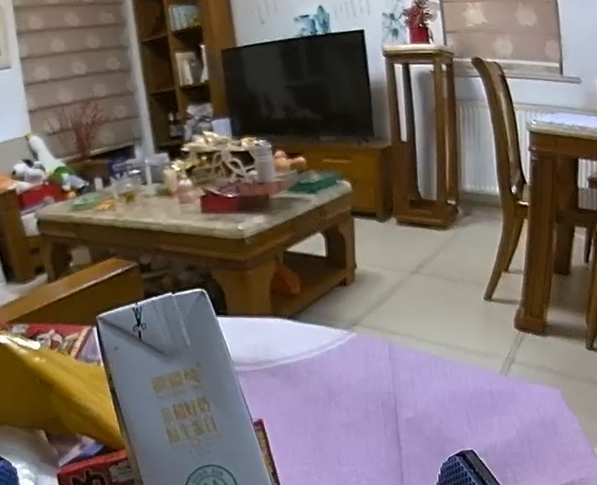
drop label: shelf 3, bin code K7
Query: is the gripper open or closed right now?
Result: looks open
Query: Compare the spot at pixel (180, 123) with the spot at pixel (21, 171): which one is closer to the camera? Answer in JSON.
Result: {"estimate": "spot at pixel (21, 171)"}
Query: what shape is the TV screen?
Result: flat rectangle
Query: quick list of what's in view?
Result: A carton, a yellow packet, a purple-covered surface, a cluttered coffee table, a TV, a bookshelf, a tall wooden stand, a dining table and a chair.
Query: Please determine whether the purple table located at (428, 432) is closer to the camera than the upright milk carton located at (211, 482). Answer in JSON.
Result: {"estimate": false}
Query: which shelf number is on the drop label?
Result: shelf 3
